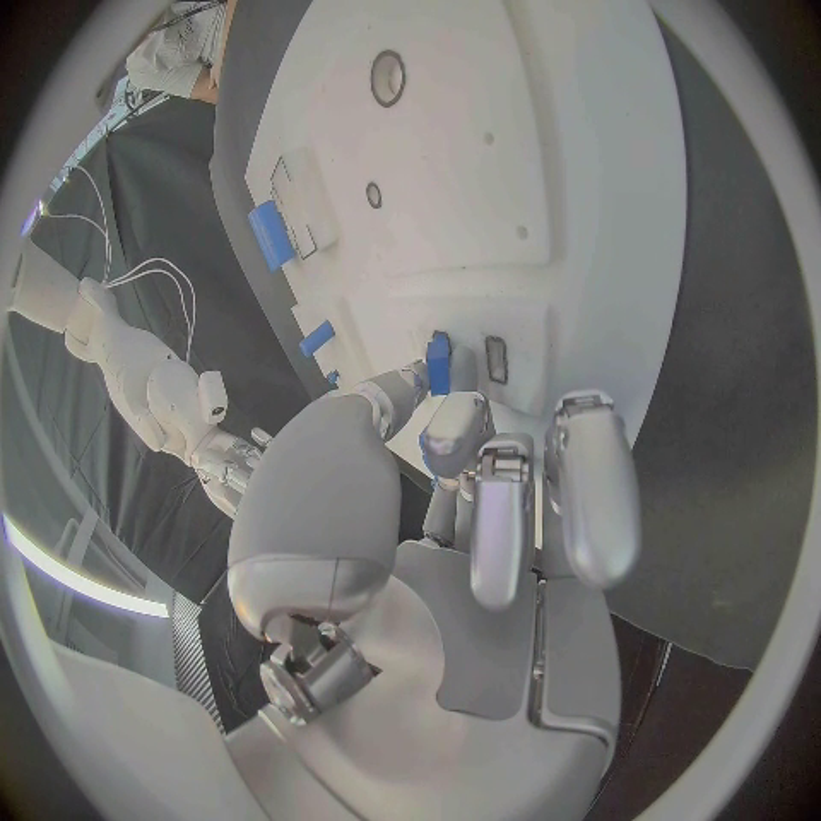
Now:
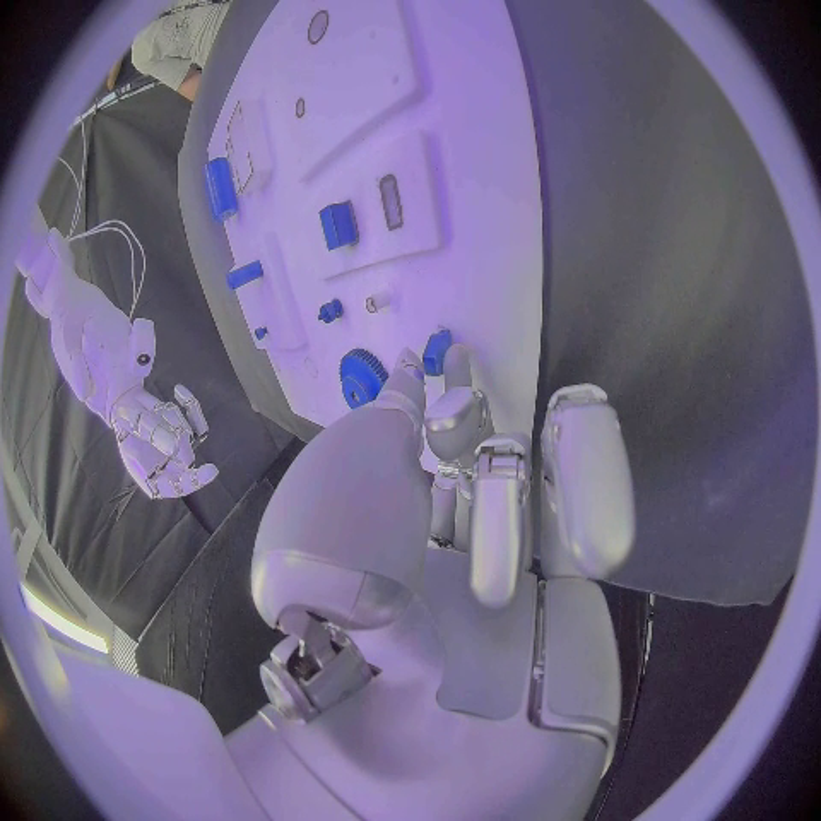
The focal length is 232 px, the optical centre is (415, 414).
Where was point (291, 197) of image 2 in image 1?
[367, 278]
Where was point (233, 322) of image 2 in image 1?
[293, 335]
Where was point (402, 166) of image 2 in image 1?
[517, 332]
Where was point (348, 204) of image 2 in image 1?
[447, 336]
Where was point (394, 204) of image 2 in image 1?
[502, 362]
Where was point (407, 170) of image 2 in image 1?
[522, 339]
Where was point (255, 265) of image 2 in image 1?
[326, 326]
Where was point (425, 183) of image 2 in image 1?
[539, 361]
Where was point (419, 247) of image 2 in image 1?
[523, 406]
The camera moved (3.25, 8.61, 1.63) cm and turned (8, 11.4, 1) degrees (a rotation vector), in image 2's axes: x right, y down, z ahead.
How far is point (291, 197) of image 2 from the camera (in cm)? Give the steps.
In image 1: (367, 278)
Lens distortion: too large to triangulate
Depth ≈ 14.6 cm
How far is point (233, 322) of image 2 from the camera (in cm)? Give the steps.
In image 1: (293, 335)
Lens distortion: too large to triangulate
Depth ≈ 39.9 cm
